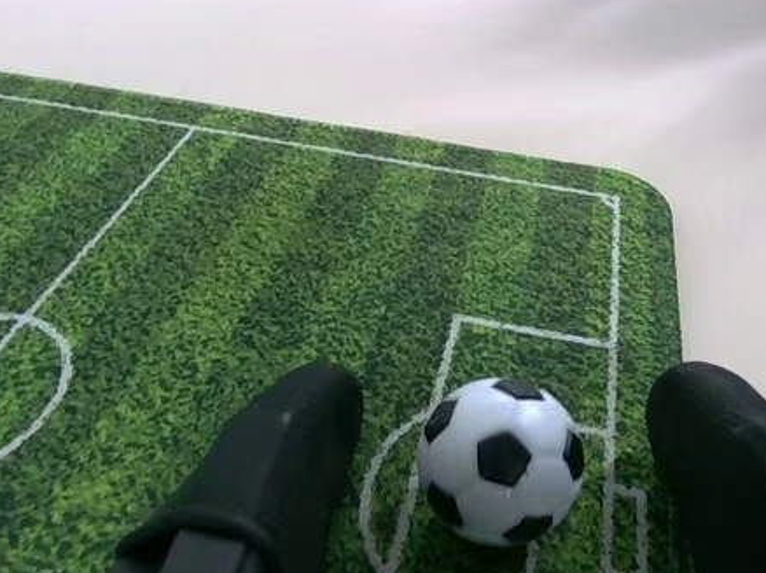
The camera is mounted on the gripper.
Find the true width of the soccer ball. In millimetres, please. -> ~23 millimetres
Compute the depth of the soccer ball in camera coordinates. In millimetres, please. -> ~90 millimetres
